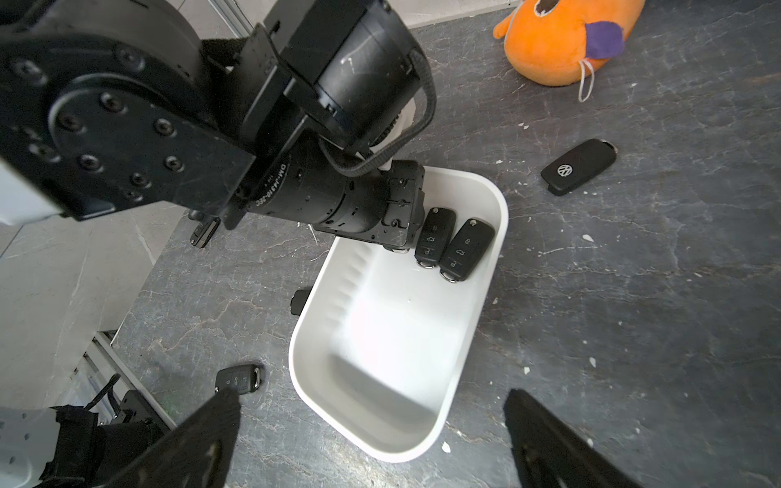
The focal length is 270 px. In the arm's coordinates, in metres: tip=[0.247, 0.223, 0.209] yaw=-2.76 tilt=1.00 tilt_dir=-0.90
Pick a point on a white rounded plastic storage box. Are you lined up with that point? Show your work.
White rounded plastic storage box: pixel (386, 326)
Going straight down, the gripper lands at: (449, 398)
Gap right in the image ≈ -0.075 m
Gap up in the image ≈ 0.067 m
Image right, in the arm's axes = (cos(yaw), sin(yaw)) = (cos(-2.76), sin(-2.76)) = (-0.928, -0.372)
Image up, in the arm's axes = (-sin(yaw), cos(yaw)) = (0.372, -0.928)
Move = gap right × image right + gap up × image up = -0.075 × (-0.928, -0.372) + 0.067 × (0.372, -0.928) = (0.095, -0.034) m
New position = tip + move = (0.247, 0.223) + (0.095, -0.034) = (0.342, 0.189) m
Distance to move = √(0.095² + (-0.034)²) = 0.101 m
Lined up (within 0.02 m)? 0.101 ≥ 0.02, so no
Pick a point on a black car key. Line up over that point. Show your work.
Black car key: pixel (470, 242)
Going straight down, the gripper lands at: (449, 398)
Gap right in the image ≈ 0.029 m
Gap up in the image ≈ 0.135 m
Image right, in the arm's axes = (cos(yaw), sin(yaw)) = (cos(-2.76), sin(-2.76)) = (-0.928, -0.372)
Image up, in the arm's axes = (-sin(yaw), cos(yaw)) = (0.372, -0.928)
Move = gap right × image right + gap up × image up = 0.029 × (-0.928, -0.372) + 0.135 × (0.372, -0.928) = (0.023, -0.136) m
New position = tip + move = (0.247, 0.223) + (0.023, -0.136) = (0.270, 0.087) m
Distance to move = √(0.023² + (-0.136)²) = 0.138 m
Lined up already (within 0.02 m)? 0.138 ≥ 0.02, so no
